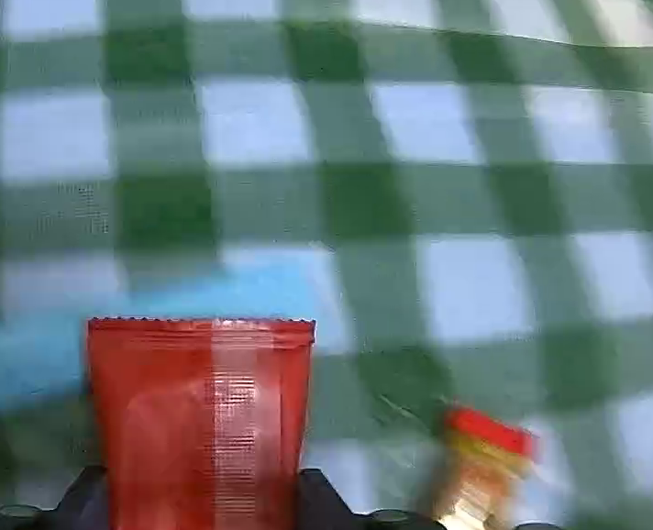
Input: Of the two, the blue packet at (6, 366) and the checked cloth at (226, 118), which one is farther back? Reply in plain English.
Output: Comparing how far the blue packet at (6, 366) and the checked cloth at (226, 118) are from the camera, the farther is the checked cloth.
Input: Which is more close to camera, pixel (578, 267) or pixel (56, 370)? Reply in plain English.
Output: Checking pixel (578, 267) against pixel (56, 370), the one with less depth is pixel (56, 370).
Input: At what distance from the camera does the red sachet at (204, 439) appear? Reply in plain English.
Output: The red sachet at (204, 439) is at a depth of 5.7 in.
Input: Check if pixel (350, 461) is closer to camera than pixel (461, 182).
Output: Yes
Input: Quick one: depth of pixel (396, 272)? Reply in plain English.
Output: The depth of pixel (396, 272) is 7.7 in.
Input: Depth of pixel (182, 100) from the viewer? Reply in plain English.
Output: The distance between the camera and pixel (182, 100) comes out to 7.9 in.
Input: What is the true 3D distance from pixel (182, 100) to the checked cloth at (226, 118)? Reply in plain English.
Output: The checked cloth at (226, 118) lies at a distance from pixel (182, 100) of about 0.6 in.
